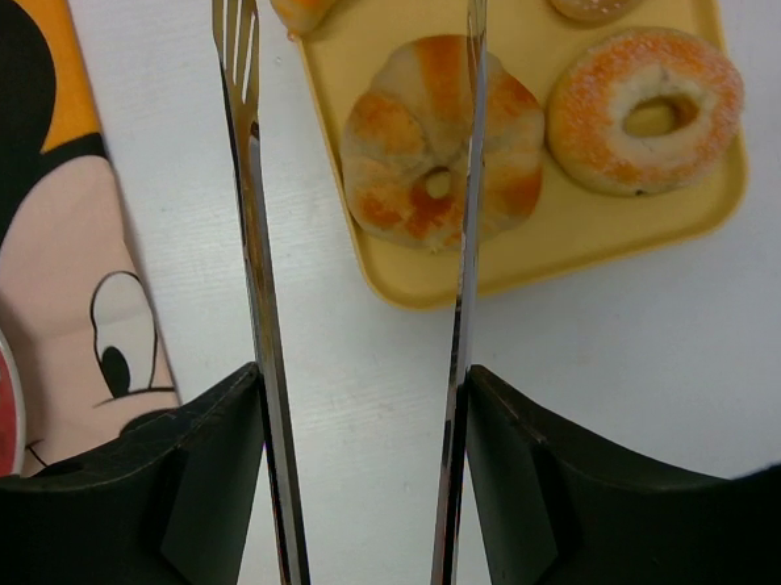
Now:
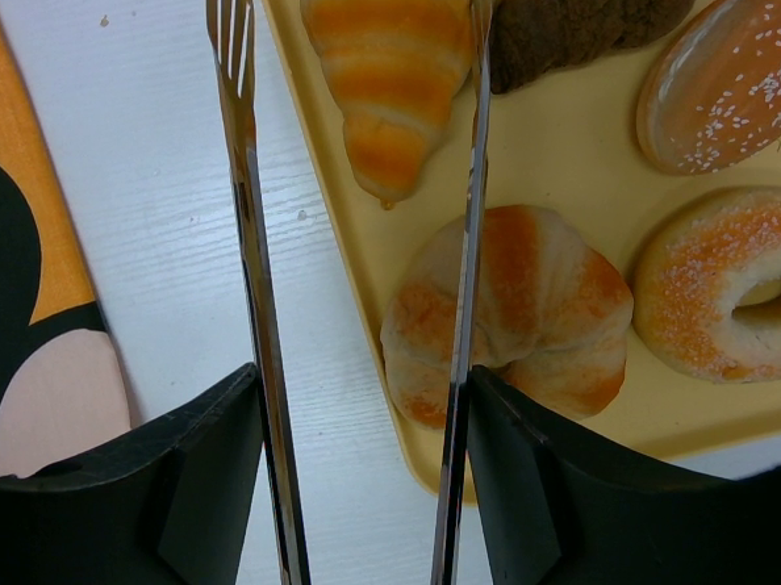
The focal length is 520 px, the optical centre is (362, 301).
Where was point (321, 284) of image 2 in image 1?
[292, 119]
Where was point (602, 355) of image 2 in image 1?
[518, 155]
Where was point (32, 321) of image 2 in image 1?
[43, 149]
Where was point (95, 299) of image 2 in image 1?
[99, 129]
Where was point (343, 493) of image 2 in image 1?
[307, 310]
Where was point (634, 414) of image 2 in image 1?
[554, 235]
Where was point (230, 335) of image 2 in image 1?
[214, 164]
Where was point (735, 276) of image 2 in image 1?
[620, 87]
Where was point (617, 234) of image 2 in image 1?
[534, 76]
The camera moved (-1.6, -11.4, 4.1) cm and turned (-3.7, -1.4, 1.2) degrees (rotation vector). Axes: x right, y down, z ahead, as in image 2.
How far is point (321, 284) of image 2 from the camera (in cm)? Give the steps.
Same point in image 1: (292, 119)
Lens distortion: small
With the camera's turn undone = (292, 119) rotated by (3.7, 1.4, -1.2) degrees = (299, 82)
Shift in y = 82 - 284 = -202 px
Pixels from centre = 82 - 301 = -219 px
Depth = (focal length · move down - pixels from centre · move ahead) / shift = (520 · (-11.4) - (-219) · 4.1) / (-202) = (-5928 - (-897.9)) / (-202) = -5030.1 / (-202) = 24.9 cm
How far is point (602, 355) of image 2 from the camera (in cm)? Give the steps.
Same point in image 1: (518, 155)
Lens distortion: small
With the camera's turn undone = (518, 155) rotated by (3.7, 1.4, -1.2) degrees = (532, 113)
Shift in y = 113 - 355 = -242 px
Pixels from centre = 113 - 301 = -188 px
Depth = (focal length · move down - pixels from centre · move ahead) / shift = (520 · (-11.4) - (-188) · 4.1) / (-242) = (-5928 - (-770.8)) / (-242) = -5157.2 / (-242) = 21.3 cm
